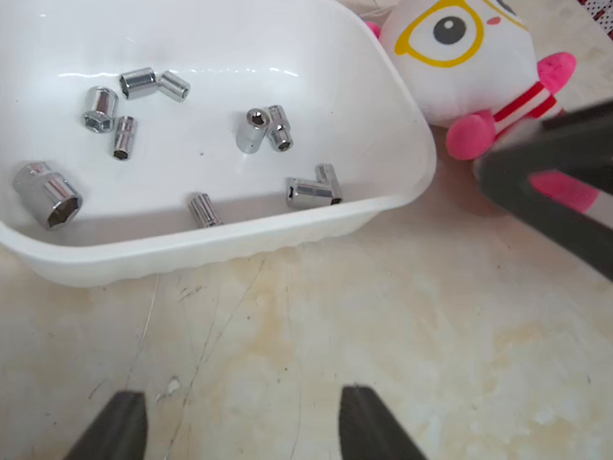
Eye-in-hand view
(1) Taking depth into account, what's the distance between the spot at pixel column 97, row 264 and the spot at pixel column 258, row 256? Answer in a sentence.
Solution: I'd say 0.115 m.
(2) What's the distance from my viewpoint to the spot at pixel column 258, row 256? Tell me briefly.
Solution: Roughly 0.257 m from the viewpoint.
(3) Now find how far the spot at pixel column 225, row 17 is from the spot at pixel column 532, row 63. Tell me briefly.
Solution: Looks like 0.221 m.
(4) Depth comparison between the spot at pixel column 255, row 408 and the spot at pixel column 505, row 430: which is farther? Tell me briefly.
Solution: Looks like the spot at pixel column 505, row 430.
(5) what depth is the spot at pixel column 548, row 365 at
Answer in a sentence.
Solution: It's about 0.311 m away.
